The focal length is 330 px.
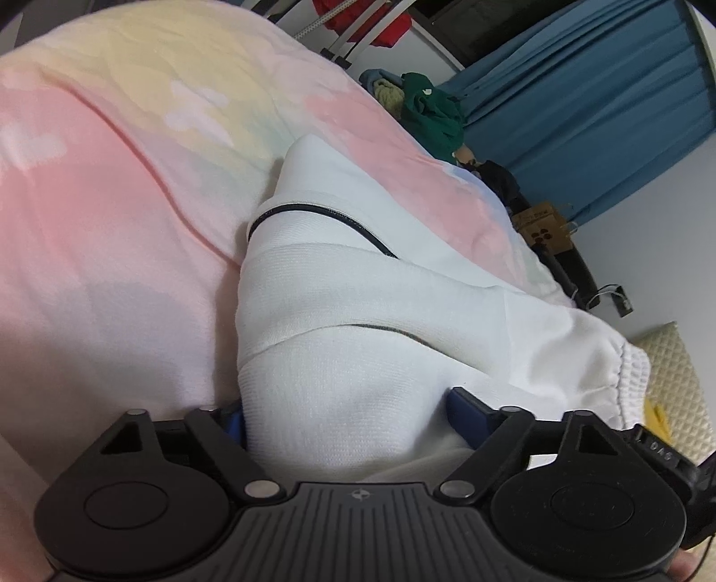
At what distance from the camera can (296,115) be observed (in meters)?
0.313

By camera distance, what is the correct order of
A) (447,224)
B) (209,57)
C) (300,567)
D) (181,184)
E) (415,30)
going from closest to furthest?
(300,567) < (181,184) < (209,57) < (447,224) < (415,30)

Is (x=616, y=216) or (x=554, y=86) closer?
(x=554, y=86)

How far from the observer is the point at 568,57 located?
1.080 meters

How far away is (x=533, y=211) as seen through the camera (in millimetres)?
1718

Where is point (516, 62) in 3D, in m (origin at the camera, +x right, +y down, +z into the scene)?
(0.750, -1.177, 1.148)

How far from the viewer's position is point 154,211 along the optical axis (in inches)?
5.67

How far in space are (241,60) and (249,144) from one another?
0.612ft

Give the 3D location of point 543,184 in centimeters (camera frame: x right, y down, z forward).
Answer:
(110.3, -75.3, 169.9)

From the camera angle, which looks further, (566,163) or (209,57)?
(566,163)

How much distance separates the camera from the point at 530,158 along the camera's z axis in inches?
62.37

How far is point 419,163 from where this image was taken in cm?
48.3

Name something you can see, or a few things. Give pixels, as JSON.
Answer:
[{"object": "white garment", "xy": [340, 323]}, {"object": "cream pillow", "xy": [676, 385]}, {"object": "pastel bedspread", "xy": [112, 215]}]

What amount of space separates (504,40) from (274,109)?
1.785 metres

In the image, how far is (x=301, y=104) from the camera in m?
0.336

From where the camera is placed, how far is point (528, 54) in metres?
1.101

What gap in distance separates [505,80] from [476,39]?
1.032 feet

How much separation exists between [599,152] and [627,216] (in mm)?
477
